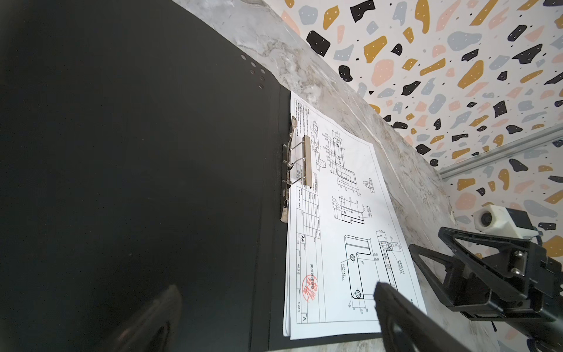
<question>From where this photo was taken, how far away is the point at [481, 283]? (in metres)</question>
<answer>0.247 metres</answer>
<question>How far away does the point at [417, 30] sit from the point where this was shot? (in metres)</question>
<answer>0.412 metres</answer>
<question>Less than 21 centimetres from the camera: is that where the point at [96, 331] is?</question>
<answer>Yes</answer>
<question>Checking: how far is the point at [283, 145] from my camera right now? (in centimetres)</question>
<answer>25.0 centimetres</answer>
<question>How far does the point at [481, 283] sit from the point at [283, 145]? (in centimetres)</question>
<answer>30.0 centimetres</answer>
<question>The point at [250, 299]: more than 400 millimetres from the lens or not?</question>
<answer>No</answer>
